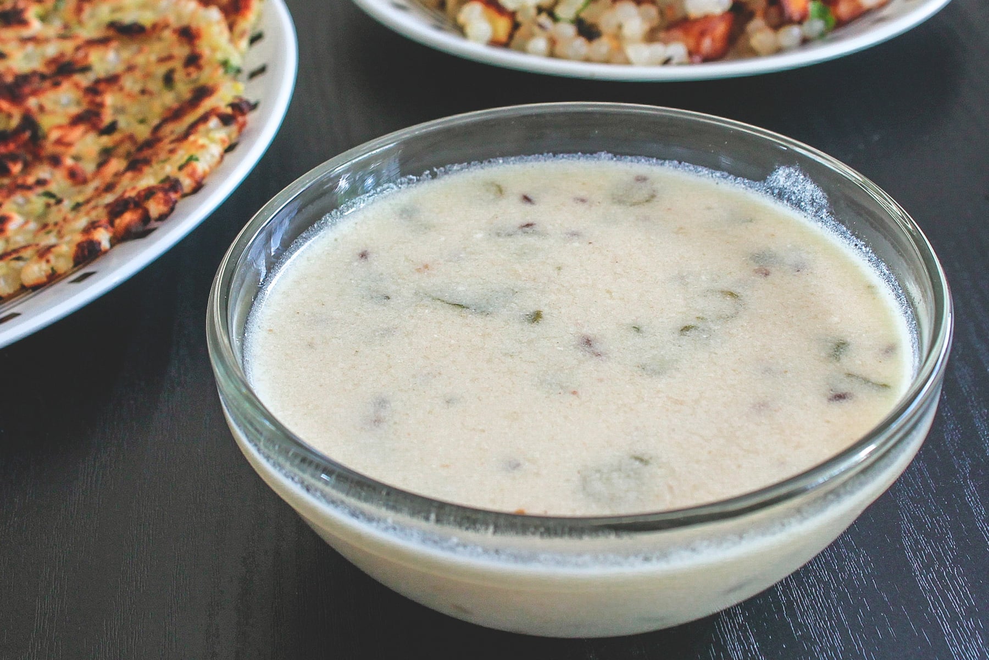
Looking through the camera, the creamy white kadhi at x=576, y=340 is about 12 inches away.
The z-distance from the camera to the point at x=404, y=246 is 14 inches.
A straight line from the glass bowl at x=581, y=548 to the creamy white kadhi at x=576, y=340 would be 3 inches long.
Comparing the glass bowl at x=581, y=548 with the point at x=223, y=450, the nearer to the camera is the glass bowl at x=581, y=548.
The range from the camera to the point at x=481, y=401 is 11 inches.
